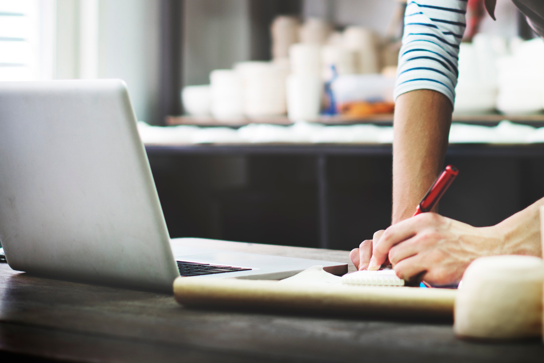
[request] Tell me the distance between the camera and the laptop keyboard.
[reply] Close to 4.2 feet.
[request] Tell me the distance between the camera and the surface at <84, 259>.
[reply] Close to 4.0 feet.
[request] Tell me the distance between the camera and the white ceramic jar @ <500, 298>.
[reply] Close to 3.1 feet.
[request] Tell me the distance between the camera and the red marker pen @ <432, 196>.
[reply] Close to 4.1 feet.
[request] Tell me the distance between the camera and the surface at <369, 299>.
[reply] Close to 3.4 feet.
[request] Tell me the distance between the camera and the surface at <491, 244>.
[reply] Close to 3.9 feet.
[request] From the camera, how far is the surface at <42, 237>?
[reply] 4.2 feet.
